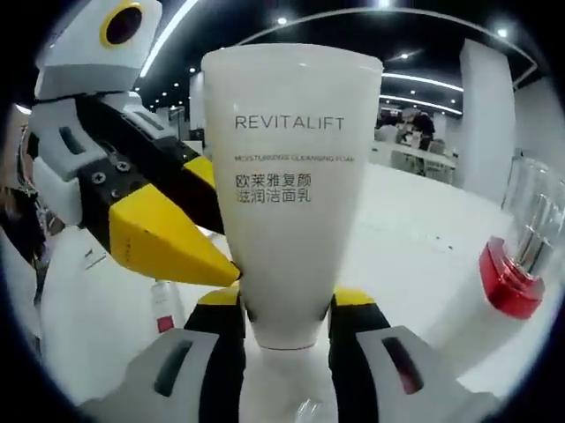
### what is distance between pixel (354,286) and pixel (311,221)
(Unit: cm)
16.6 cm

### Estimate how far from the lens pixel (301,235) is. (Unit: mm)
64 mm

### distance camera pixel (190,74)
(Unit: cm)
342.3 cm

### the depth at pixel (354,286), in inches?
7.4 in

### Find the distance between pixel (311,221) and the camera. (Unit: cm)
6.2 cm

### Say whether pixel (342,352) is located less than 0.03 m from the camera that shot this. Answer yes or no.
no

